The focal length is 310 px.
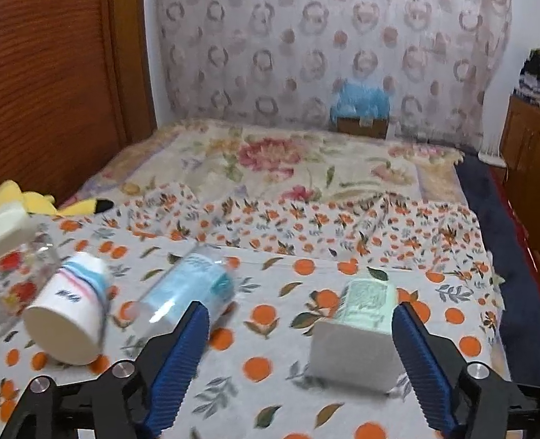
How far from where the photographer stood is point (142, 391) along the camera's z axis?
0.219 feet

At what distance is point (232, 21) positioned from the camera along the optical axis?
1748 mm

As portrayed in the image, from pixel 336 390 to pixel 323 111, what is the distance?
6.489ft

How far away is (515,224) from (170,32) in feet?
7.553

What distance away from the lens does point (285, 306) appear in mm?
262

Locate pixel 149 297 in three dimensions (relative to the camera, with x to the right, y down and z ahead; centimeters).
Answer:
(-8.6, 5.4, 20.4)

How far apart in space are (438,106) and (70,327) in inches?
80.60

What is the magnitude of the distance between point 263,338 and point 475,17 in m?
2.042

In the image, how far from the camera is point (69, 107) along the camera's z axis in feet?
3.123

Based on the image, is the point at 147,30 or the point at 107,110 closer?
the point at 107,110

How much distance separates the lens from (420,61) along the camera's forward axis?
61.70 inches

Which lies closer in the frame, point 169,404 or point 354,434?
point 169,404

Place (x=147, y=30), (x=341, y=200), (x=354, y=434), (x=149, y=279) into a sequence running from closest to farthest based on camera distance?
(x=354, y=434) < (x=149, y=279) < (x=341, y=200) < (x=147, y=30)

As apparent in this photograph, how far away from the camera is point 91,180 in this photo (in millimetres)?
962

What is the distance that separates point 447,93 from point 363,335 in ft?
6.393

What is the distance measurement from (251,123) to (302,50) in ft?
2.062

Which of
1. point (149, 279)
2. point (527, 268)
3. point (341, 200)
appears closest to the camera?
point (149, 279)

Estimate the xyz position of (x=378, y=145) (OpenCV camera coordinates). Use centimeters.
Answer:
(44.7, -31.2, 122.9)

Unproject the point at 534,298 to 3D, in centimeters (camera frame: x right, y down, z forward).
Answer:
(61.3, 18.3, 51.6)

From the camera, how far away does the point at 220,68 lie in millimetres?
1957

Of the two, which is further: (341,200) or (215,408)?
(341,200)

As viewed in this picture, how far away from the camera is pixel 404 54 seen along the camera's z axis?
1.586 m

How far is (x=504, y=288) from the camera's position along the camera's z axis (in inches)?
22.62
